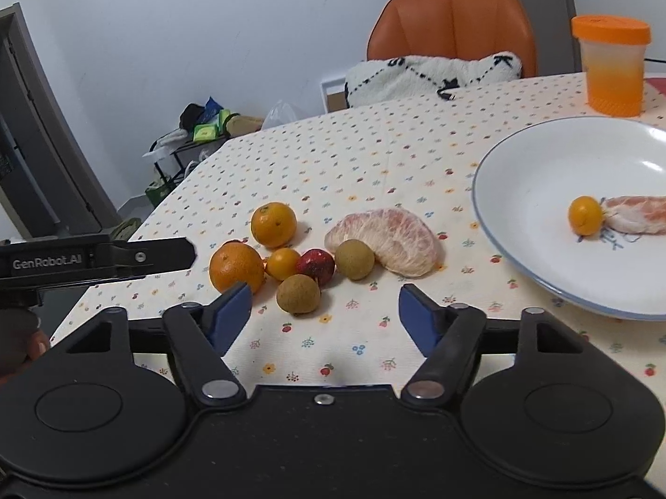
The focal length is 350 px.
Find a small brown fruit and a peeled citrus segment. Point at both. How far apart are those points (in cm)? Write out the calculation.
Small brown fruit: at (297, 295), depth ≈ 21.4 cm
Peeled citrus segment: at (620, 211), depth ≈ 16.3 cm
Difference across the image ≈ 21.1 cm
Depth difference = 21.4 − 16.3 = 5.1 cm
Distance = √(difference across the image² + depth difference²) = √(21.1² + 5.1²) = 21.7 cm
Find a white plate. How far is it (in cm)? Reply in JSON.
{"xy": [526, 181], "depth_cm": 23.1}
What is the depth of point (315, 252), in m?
0.236
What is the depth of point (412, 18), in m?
0.851
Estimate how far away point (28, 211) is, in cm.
253.9
